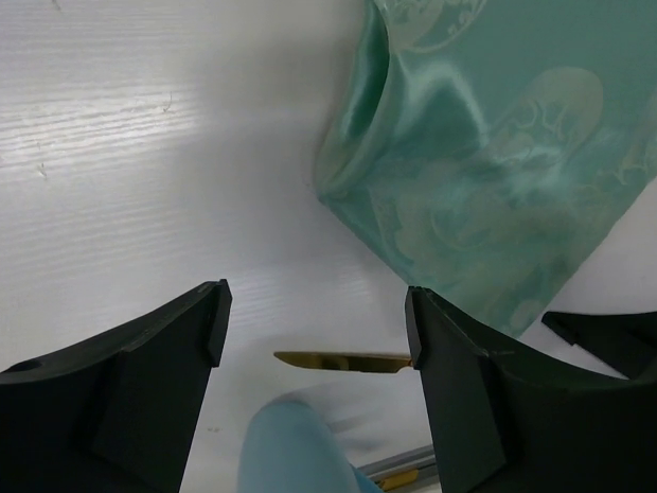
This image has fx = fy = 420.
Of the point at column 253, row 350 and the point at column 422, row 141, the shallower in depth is the point at column 422, row 141.
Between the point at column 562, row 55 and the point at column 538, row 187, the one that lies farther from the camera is the point at column 538, row 187.
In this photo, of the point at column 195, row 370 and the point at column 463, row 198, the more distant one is the point at column 463, row 198.
